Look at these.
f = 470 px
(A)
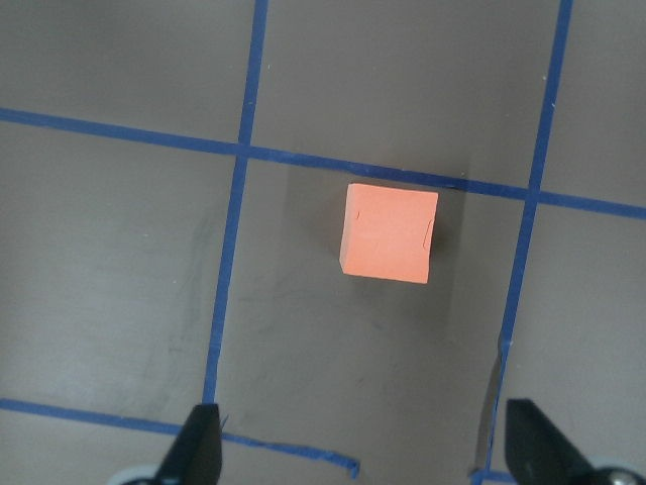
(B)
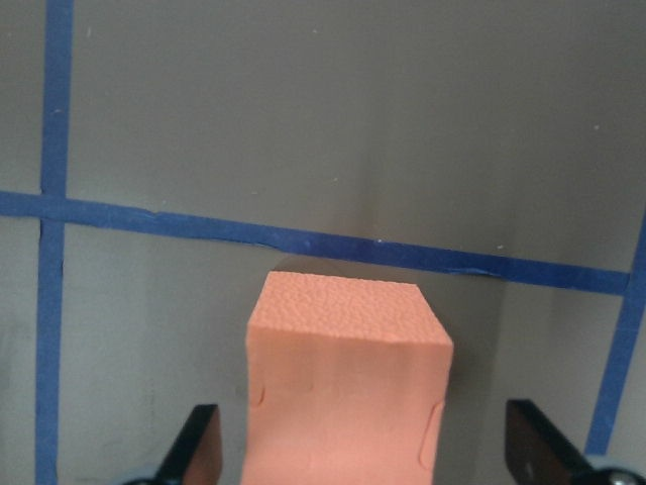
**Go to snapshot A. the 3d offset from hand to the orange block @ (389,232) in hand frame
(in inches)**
right 1.2, up 1.9, forward 6.5

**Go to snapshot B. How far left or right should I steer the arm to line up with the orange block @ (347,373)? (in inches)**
left 0.2

